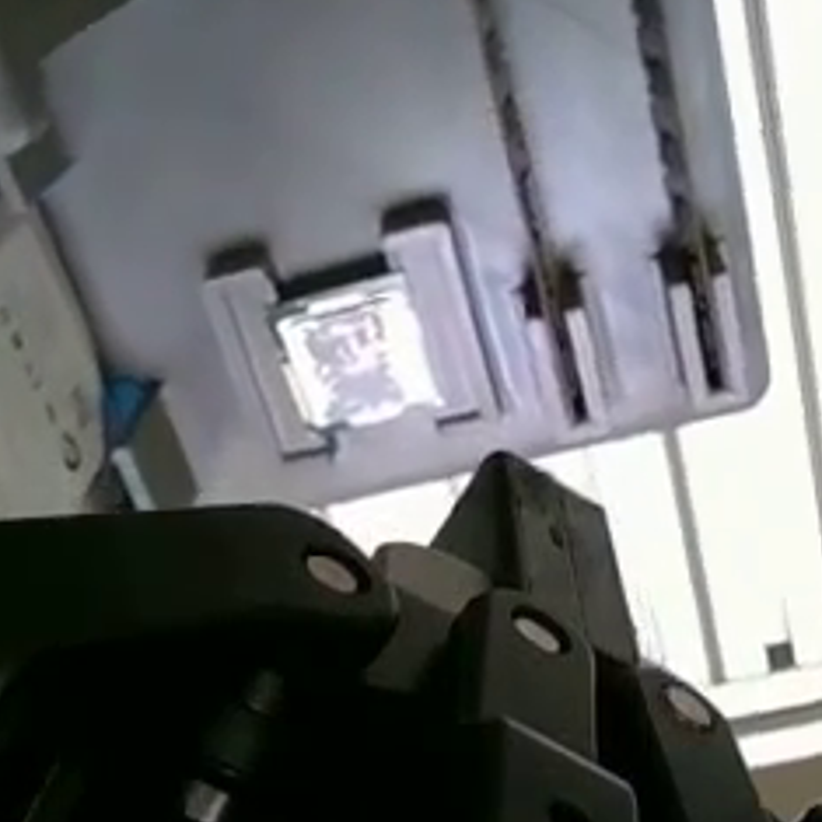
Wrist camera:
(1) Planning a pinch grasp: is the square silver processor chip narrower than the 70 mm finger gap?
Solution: Yes.
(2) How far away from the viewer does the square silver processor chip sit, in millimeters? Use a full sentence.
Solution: From the lens, the square silver processor chip is about 356 mm away.
